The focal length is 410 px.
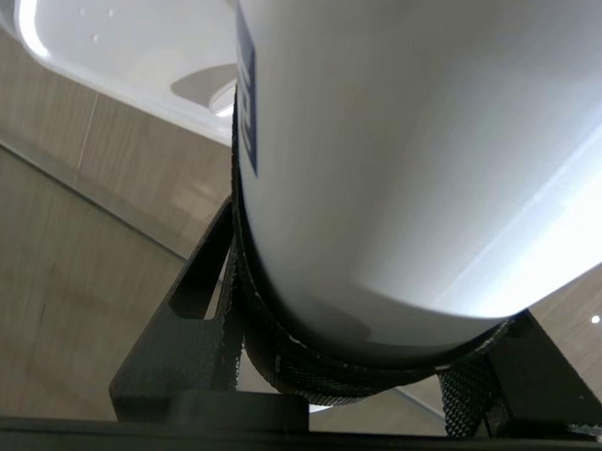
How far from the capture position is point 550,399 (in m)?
0.07

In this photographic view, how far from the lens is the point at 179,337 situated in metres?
0.07

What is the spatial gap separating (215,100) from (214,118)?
0.01 metres

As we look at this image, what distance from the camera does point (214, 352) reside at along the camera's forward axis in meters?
0.07

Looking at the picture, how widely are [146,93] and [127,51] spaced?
2.9cm

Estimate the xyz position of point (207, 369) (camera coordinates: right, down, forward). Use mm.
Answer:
(-16, 25, 70)

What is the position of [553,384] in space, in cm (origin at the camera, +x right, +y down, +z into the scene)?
(4.5, 2.8, 7.1)

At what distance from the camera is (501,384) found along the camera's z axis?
7.0 centimetres

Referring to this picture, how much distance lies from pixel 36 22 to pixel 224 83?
5.25 inches

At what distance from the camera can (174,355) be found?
0.236ft

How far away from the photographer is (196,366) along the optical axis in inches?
2.78

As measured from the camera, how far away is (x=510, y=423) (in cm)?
6.6

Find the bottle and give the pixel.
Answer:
(428, 157)

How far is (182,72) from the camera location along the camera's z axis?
270 millimetres
